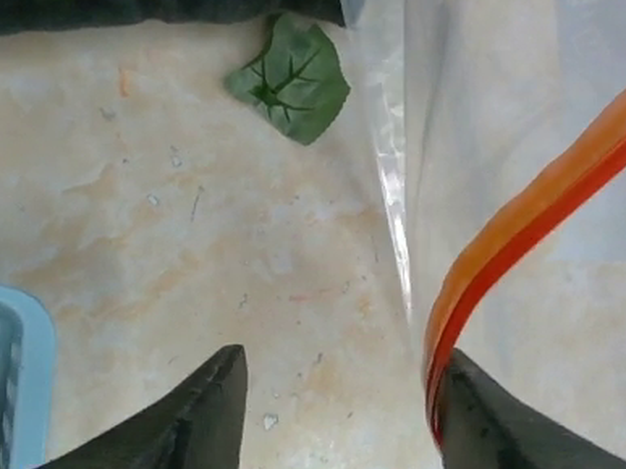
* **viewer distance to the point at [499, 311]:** 0.401 metres
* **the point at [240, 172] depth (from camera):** 0.342 metres
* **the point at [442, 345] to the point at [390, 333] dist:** 0.236 metres
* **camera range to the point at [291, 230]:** 0.350 metres
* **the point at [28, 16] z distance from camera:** 0.253 metres
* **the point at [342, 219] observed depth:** 0.363 metres
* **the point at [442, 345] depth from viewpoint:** 0.134 metres
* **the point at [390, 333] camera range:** 0.367 metres
